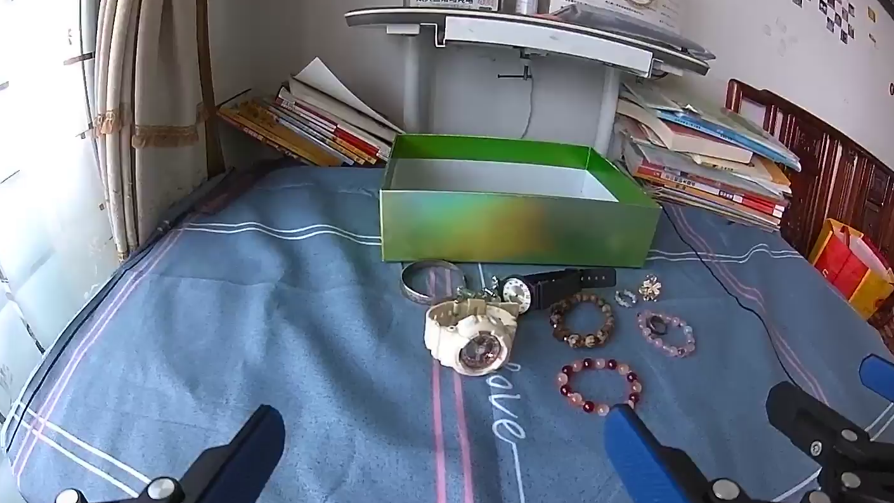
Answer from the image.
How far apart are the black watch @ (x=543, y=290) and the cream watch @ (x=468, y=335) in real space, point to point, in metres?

~0.089 metres.

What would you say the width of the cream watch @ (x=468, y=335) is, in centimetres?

~5.7 centimetres.

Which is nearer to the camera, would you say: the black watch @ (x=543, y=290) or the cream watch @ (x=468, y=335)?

The cream watch.

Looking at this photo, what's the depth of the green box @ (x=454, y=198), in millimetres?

~327 millimetres.

